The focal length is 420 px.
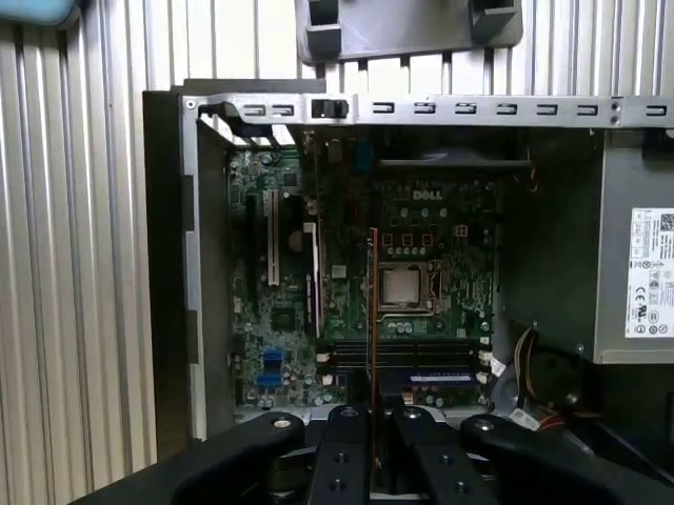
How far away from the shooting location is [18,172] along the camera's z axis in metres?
0.388

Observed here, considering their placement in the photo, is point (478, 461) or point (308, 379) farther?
point (308, 379)

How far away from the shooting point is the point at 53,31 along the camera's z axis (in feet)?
1.235

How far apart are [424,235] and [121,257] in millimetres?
287

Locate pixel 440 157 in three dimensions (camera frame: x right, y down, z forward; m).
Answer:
(0.060, -0.058, 0.241)

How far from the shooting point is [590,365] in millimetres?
408

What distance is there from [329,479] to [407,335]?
0.324m

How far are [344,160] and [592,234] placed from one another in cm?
20.3

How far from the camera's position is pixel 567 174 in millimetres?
279

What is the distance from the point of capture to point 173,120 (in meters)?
0.223

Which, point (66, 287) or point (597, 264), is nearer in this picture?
point (597, 264)

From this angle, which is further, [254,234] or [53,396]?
[53,396]

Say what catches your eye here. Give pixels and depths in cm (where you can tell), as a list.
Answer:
- green motherboard [422,242]: 38.2 cm
- ram [373,316]
- power supply [642,275]: 24.7 cm
- processor socket [403,285]: 38.7 cm

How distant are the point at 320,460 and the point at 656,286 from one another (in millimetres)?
254

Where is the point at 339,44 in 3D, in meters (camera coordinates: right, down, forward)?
(0.002, -0.187, 0.364)

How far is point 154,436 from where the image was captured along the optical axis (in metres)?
0.410

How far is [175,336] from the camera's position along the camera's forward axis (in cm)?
23.5

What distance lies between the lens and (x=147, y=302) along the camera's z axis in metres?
0.399
